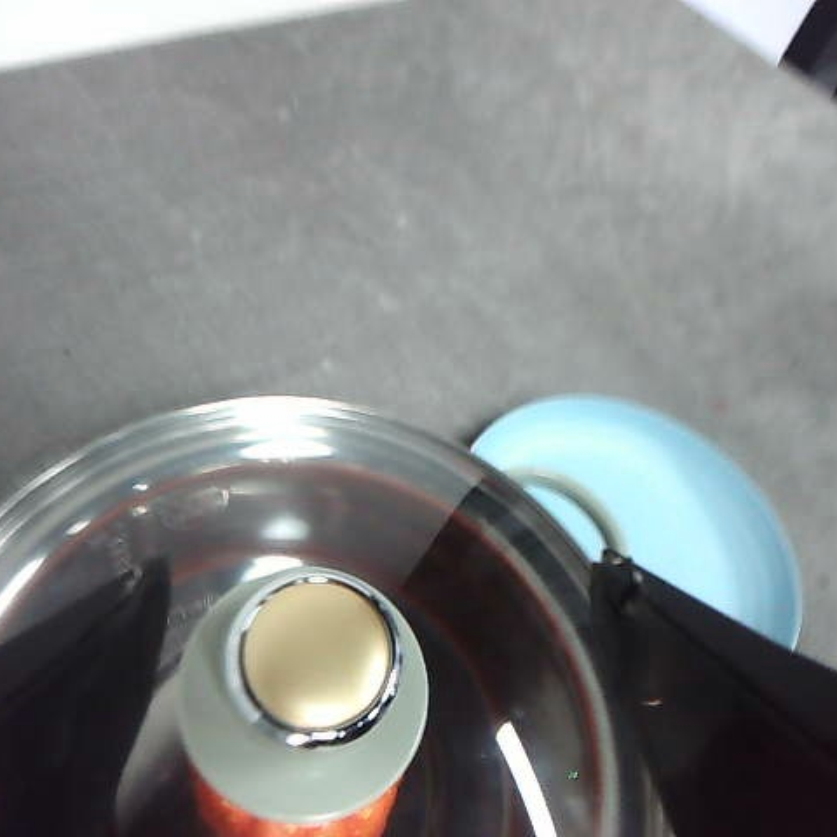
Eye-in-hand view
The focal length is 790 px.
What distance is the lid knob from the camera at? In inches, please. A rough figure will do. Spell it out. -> Eight inches.
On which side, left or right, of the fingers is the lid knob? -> Left.
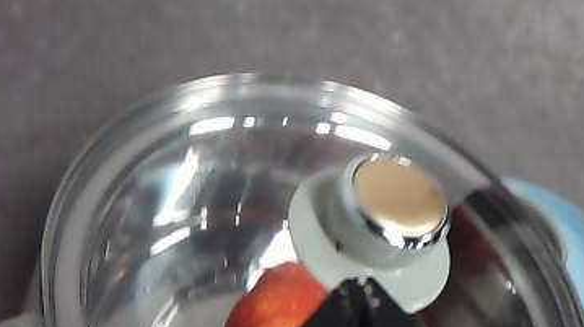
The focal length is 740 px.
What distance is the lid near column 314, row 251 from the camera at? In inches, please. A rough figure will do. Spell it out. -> Eleven inches.
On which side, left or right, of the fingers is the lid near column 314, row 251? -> Left.
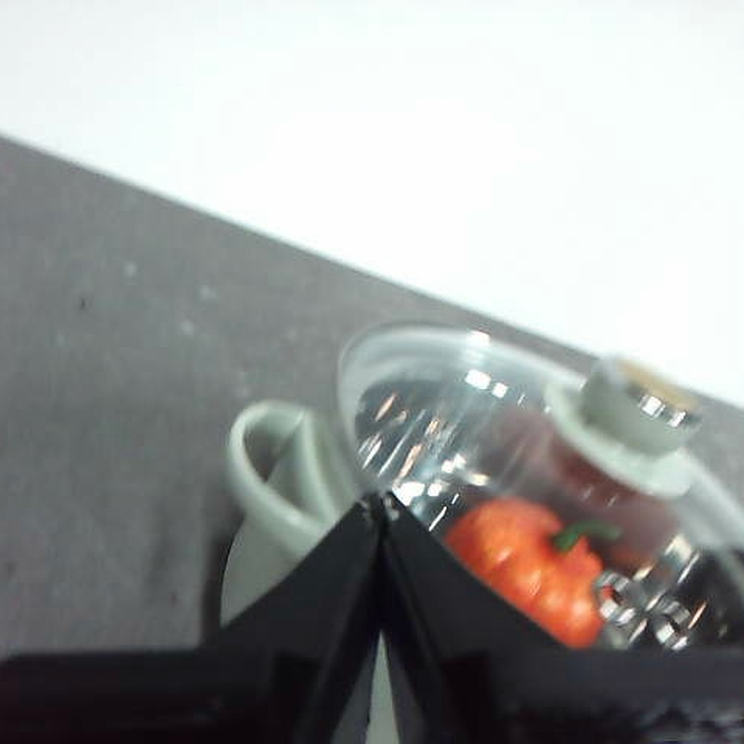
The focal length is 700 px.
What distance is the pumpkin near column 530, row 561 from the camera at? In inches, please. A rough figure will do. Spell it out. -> Twelve inches.
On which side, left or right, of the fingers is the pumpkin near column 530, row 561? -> Right.
